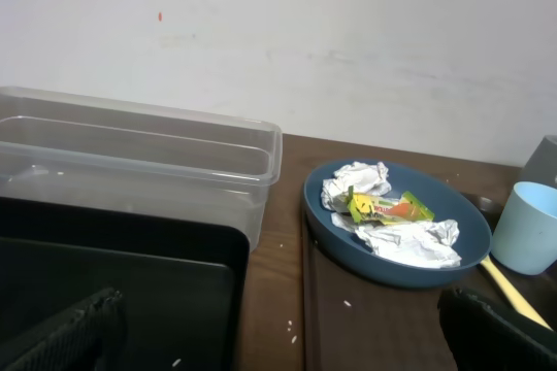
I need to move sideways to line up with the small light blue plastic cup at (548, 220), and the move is 10.4 inches to the right.
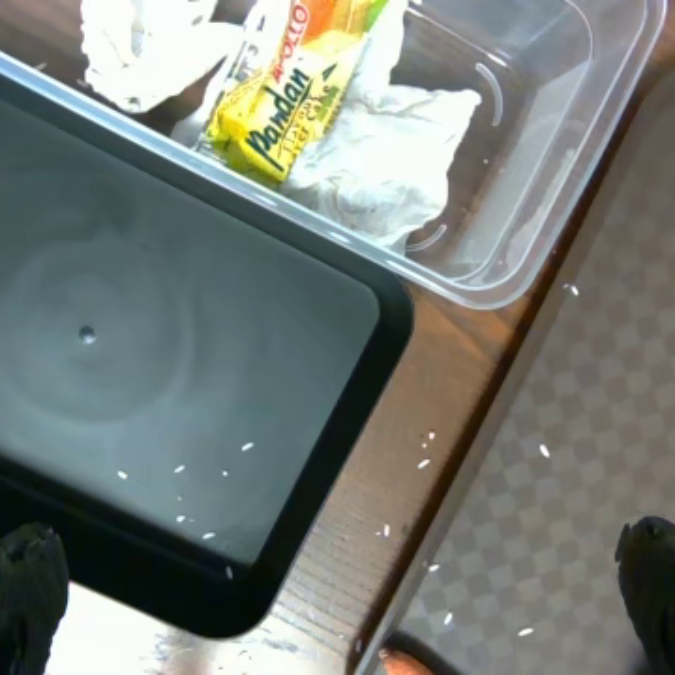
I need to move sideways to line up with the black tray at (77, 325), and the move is 5.0 inches to the left.
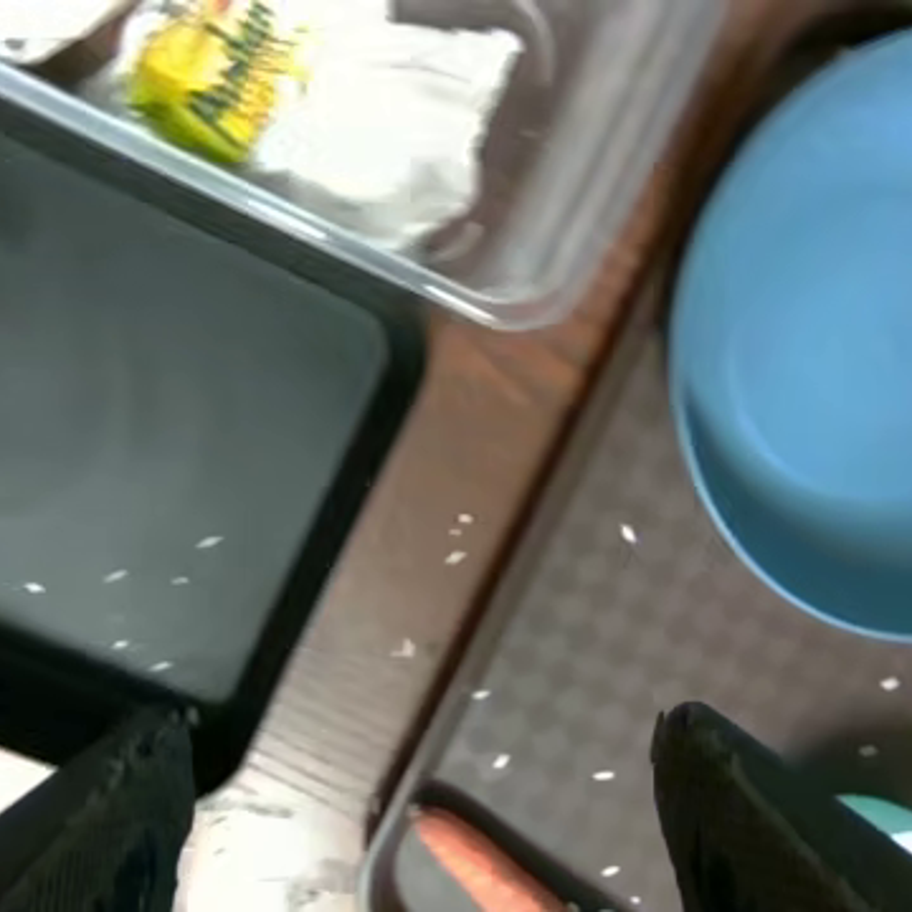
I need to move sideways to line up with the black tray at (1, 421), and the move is 5.6 inches to the left.
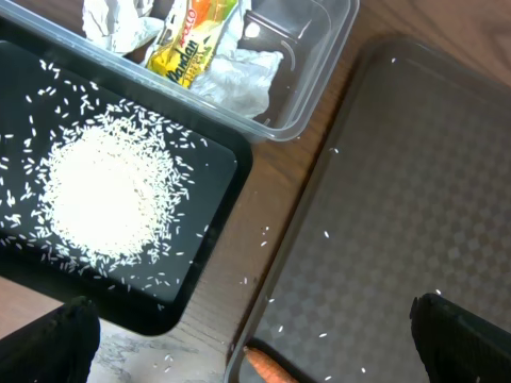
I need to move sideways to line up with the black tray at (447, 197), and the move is 8.1 inches to the right.
